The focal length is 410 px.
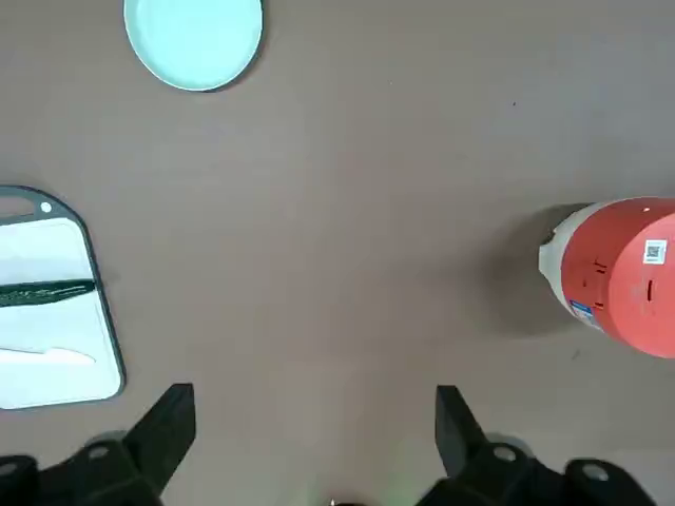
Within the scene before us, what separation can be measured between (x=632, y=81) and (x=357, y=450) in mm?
687

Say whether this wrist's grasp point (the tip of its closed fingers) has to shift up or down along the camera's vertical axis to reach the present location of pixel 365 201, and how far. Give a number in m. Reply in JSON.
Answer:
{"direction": "up", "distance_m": 0.134}

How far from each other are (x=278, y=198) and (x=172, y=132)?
18.0cm

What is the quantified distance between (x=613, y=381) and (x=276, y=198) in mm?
599

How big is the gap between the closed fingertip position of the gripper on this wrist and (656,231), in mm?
435

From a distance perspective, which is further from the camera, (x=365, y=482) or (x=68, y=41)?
(x=365, y=482)

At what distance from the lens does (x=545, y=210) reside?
59.2 cm

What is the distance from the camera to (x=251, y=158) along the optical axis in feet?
1.940

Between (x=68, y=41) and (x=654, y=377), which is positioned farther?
(x=654, y=377)

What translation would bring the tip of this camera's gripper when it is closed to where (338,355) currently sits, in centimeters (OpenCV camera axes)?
(0.6, 10.3, 49.3)

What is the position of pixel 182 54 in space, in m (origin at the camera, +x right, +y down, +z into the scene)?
(-0.216, -0.283, 0.560)

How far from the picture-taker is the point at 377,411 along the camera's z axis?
667 mm

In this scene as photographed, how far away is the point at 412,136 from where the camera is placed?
1.896 feet

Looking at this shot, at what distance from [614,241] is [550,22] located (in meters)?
0.314

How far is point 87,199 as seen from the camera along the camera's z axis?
612mm

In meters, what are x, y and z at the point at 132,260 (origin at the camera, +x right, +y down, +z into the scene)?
(-0.319, 0.003, 0.629)

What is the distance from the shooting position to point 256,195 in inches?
23.71

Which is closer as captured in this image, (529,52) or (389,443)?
(529,52)

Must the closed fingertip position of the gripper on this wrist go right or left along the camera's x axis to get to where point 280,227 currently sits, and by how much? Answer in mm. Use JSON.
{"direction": "left", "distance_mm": 80}

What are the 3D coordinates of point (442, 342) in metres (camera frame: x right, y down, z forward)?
(0.161, 0.130, 0.639)

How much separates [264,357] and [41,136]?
0.467 m

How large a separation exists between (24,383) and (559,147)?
914 millimetres

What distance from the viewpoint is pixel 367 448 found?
2.235 ft

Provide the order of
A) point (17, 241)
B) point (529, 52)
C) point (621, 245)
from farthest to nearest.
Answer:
point (17, 241), point (529, 52), point (621, 245)

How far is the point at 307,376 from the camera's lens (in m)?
0.658

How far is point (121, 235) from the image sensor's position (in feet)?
2.038

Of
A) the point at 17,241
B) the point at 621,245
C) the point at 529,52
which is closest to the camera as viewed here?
the point at 621,245
